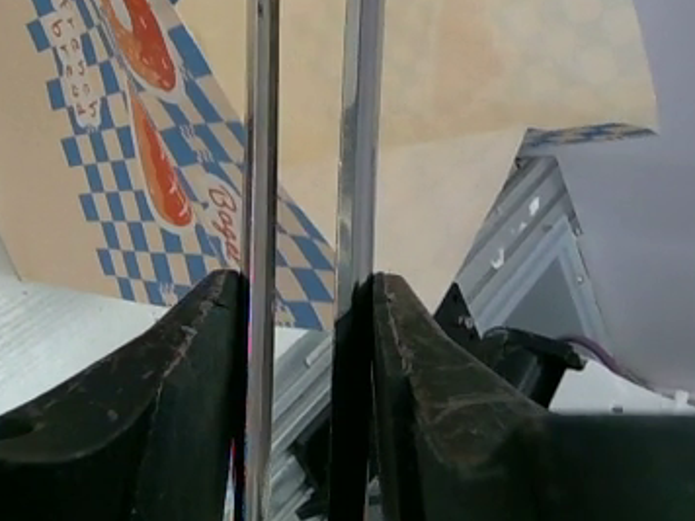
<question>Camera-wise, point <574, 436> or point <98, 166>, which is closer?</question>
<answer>Point <574, 436></answer>
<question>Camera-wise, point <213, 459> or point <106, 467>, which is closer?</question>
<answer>Point <106, 467></answer>
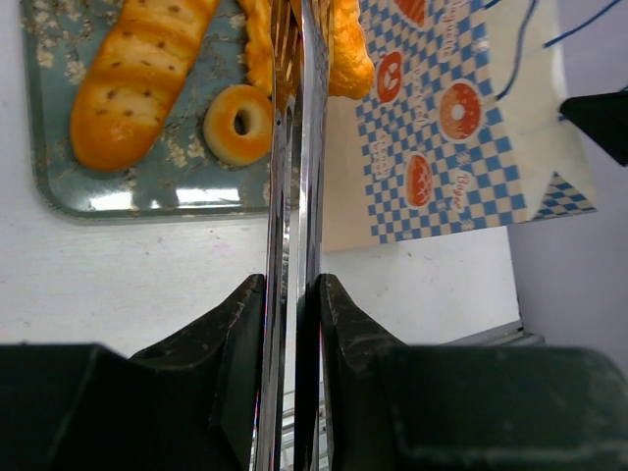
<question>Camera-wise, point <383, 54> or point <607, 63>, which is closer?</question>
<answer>Point <383, 54></answer>
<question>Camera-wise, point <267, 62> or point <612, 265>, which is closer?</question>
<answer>Point <267, 62></answer>
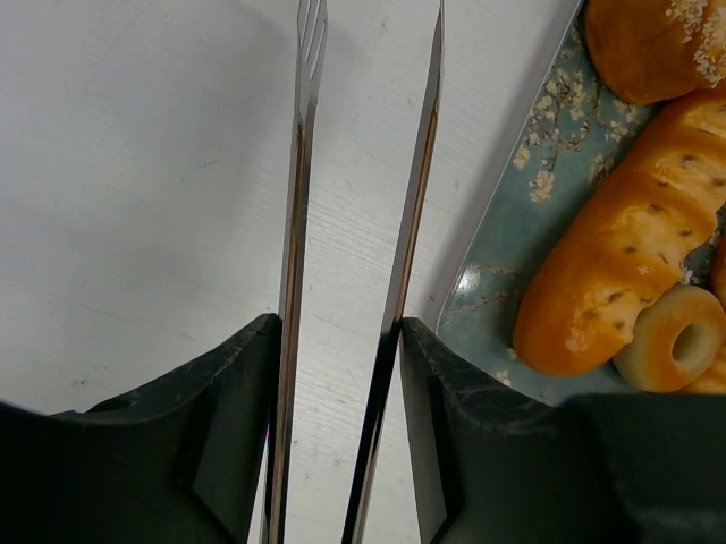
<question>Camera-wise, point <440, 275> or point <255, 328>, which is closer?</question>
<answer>Point <255, 328></answer>
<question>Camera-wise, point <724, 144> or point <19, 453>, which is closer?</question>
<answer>Point <19, 453></answer>
